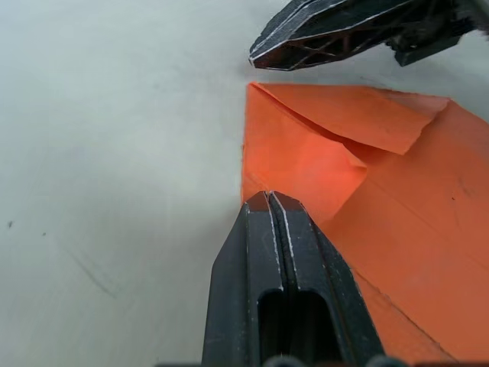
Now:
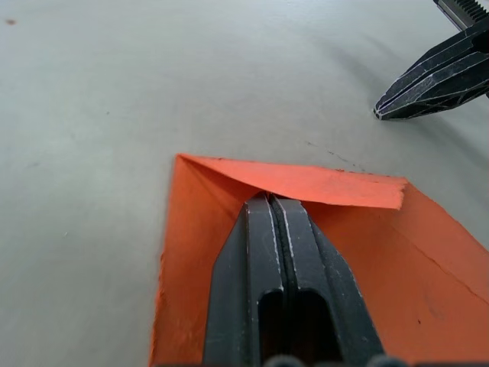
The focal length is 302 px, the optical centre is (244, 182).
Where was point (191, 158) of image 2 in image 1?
[265, 84]
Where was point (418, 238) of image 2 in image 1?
[461, 145]
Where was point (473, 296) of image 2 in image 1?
out of view
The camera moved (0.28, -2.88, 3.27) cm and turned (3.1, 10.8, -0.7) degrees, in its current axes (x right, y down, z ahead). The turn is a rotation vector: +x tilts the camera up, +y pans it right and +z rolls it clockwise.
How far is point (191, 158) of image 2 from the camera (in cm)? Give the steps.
Match in image 1: (265, 84)
Lens distortion: small
Without the rotation = (265, 84) rotated by (-3.1, -10.8, 0.7) degrees = (209, 101)
Disparity in y = 101 - 158 = -57 px
Pixels from centre = 101 - 182 = -81 px
Depth = (focal length × move down - pixels from centre × move ahead) / disparity = (302 × (-2.88) - (-81) × 3.27) / (-57) = (-869.76 - (-264.87)) / (-57) = -604.89 / (-57) = 10.6 cm
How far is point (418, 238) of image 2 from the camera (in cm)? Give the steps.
Match in image 1: (461, 145)
Lens distortion: small
Without the rotation = (461, 145) rotated by (-3.1, -10.8, 0.7) degrees = (384, 167)
Disparity in y = 167 - 238 = -71 px
Pixels from centre = 167 - 182 = -15 px
Depth = (focal length × move down - pixels from centre × move ahead) / disparity = (302 × (-2.88) - (-15) × 3.27) / (-71) = (-869.76 - (-49.05)) / (-71) = -820.71 / (-71) = 11.6 cm
